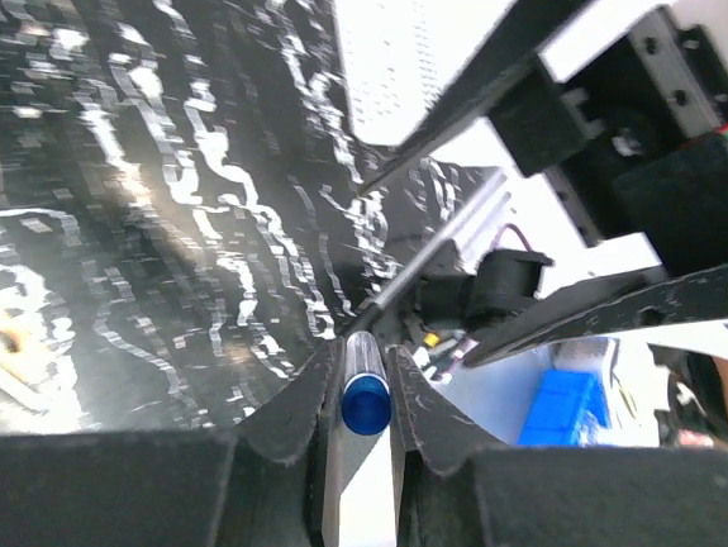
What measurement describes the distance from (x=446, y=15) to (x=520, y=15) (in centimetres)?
47.4

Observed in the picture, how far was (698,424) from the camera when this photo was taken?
1.323 meters

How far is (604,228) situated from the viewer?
0.225 meters

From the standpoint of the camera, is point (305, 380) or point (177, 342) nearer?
point (305, 380)

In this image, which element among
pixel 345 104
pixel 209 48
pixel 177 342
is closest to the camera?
pixel 177 342

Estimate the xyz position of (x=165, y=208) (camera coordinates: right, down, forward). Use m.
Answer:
(-0.138, -0.045, 0.347)

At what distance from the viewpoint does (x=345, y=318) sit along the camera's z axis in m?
0.481

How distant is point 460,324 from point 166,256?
0.307m

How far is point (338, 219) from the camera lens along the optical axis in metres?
0.481

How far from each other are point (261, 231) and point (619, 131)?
0.286 meters

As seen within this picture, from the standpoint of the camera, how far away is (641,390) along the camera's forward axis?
1.037 meters

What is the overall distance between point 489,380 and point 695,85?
0.580m

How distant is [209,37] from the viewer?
15.01 inches

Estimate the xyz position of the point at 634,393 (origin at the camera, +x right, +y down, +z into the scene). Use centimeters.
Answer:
(56.2, 24.8, 99.6)

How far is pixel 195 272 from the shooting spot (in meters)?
0.362

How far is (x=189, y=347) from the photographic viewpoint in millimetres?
356

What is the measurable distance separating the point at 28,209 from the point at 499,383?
617mm

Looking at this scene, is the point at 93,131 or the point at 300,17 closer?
the point at 93,131

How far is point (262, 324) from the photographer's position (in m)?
0.406

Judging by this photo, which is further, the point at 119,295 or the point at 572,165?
the point at 119,295

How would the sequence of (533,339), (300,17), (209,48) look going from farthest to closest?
(300,17)
(209,48)
(533,339)

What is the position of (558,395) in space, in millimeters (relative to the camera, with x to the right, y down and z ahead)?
(319, 200, 792)

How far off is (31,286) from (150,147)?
4.66 inches
